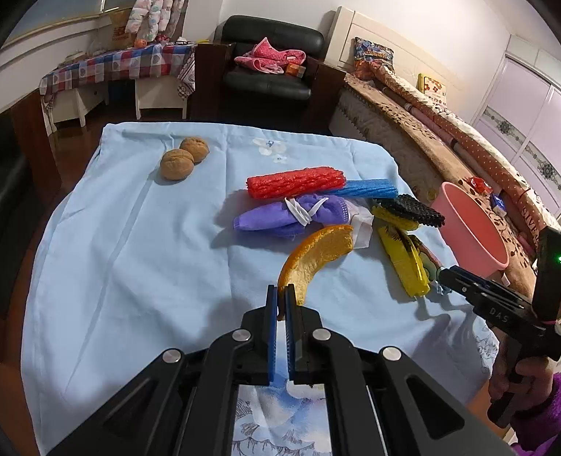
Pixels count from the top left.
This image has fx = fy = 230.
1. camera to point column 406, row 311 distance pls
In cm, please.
about 19.3 centimetres
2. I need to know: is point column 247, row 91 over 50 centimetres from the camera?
yep
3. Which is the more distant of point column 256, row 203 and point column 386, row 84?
point column 386, row 84
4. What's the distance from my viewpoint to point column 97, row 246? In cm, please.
about 15.2 centimetres
